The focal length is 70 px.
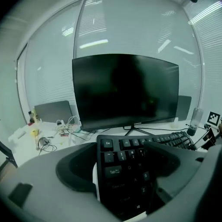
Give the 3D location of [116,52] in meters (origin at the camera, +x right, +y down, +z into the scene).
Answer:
(0.028, -0.429, 0.382)

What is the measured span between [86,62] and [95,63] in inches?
1.63

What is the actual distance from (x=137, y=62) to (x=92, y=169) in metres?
0.38

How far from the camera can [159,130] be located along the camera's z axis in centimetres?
38.1

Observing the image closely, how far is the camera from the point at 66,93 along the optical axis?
1.872ft

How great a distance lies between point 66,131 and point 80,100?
35.6 centimetres

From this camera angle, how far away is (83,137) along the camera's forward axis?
16.19 inches

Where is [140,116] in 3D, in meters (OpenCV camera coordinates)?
(0.154, 0.031, 0.318)

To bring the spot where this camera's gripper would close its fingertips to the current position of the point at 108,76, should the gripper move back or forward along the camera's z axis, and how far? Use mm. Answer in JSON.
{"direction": "forward", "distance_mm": 155}

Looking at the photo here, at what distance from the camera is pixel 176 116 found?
390mm

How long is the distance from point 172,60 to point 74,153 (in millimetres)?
722

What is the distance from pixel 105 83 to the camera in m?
0.27

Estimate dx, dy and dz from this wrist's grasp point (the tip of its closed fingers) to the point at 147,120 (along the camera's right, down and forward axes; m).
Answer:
(0.176, 0.000, 0.217)

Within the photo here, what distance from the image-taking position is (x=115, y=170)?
7.4 cm

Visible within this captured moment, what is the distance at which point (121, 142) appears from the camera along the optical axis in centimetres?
10.1

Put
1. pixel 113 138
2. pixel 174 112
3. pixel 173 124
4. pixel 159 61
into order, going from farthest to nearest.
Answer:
pixel 173 124, pixel 174 112, pixel 159 61, pixel 113 138

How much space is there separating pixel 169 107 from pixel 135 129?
0.28 meters

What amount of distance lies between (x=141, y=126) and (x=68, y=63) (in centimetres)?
81.4

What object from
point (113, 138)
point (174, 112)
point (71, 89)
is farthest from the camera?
point (71, 89)

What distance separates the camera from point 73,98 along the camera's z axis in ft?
1.87

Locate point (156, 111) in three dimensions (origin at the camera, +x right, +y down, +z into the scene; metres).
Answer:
(0.252, 0.001, 0.309)

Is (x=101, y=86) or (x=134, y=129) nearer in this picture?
(x=101, y=86)

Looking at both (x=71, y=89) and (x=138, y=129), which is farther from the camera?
(x=71, y=89)

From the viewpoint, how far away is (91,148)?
86 millimetres

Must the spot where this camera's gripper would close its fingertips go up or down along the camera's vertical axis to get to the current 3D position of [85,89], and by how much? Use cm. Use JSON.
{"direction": "up", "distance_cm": 14.7}

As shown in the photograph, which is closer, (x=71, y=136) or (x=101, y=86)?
(x=101, y=86)

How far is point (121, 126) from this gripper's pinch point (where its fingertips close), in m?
0.23
